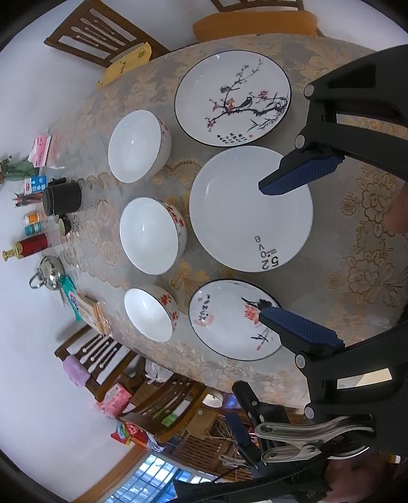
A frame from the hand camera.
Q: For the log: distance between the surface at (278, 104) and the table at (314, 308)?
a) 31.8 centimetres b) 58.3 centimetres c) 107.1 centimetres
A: a)
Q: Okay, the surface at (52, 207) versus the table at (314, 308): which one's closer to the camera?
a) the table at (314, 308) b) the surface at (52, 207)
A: a)
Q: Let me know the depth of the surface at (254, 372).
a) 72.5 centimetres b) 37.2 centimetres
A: b)
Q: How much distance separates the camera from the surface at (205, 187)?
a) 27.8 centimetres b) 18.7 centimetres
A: a)
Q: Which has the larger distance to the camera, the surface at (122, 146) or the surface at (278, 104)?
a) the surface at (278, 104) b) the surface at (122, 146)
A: b)
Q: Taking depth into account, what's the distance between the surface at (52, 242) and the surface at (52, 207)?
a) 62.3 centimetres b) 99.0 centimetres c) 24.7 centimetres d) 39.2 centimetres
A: d)
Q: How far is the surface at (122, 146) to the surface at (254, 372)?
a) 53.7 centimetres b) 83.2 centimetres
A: a)
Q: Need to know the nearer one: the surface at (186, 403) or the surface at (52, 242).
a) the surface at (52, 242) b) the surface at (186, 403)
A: a)
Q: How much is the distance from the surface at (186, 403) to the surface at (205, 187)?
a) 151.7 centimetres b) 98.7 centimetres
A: b)
